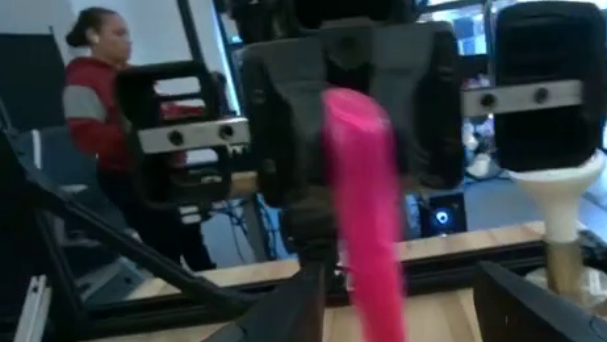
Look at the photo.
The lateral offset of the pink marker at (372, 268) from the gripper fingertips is 0.9 cm to the left.
